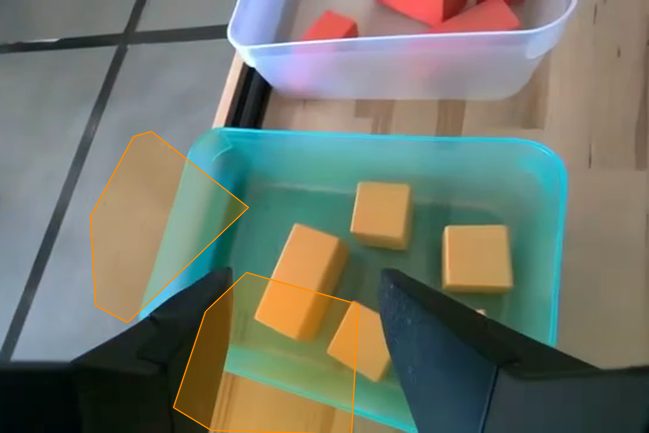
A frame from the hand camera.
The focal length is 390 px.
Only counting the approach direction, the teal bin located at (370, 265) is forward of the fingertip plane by 11.5 cm.
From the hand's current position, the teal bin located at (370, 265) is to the right.
